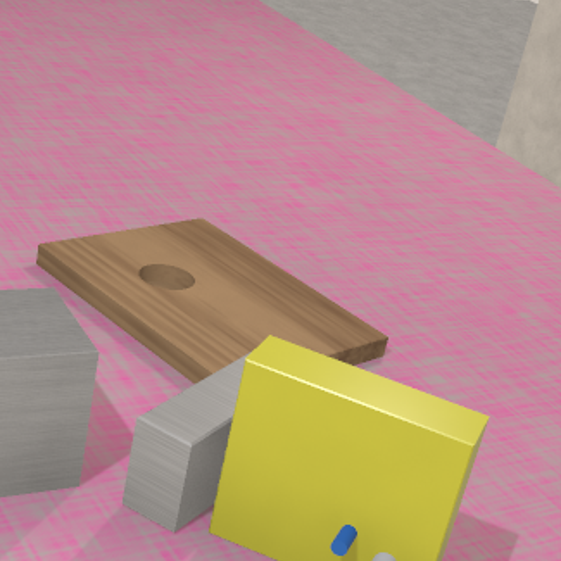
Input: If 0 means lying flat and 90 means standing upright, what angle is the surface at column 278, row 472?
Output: 90 degrees
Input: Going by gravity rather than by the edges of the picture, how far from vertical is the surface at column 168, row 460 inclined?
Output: 0 degrees
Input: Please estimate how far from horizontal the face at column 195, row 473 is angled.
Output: 90 degrees
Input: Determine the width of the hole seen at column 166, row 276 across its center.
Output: 25 mm
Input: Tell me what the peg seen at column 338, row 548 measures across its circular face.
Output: 6 mm
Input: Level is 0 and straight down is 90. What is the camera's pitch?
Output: 25 degrees
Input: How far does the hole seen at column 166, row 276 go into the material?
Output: 9 mm
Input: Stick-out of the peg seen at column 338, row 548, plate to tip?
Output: 10 mm
